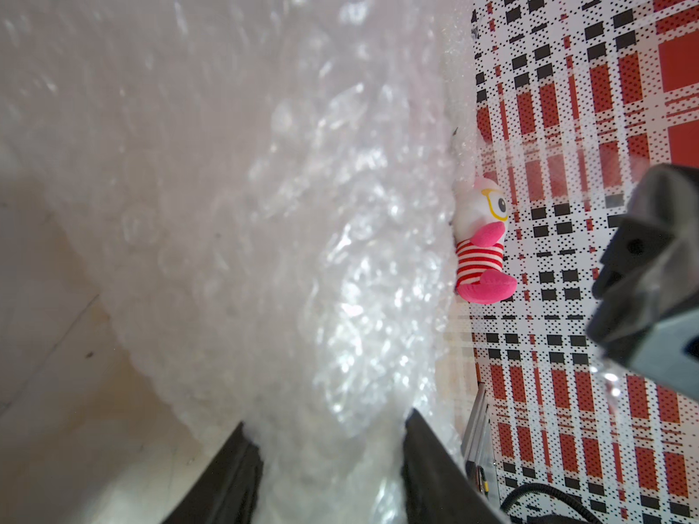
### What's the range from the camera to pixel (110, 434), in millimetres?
83 millimetres

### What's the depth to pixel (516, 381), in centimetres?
59.8 centimetres

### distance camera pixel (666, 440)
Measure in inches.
20.0 inches

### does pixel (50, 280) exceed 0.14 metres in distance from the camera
no

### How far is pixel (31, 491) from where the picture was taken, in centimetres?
6.7 centimetres

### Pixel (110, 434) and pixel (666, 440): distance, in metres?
0.742 metres

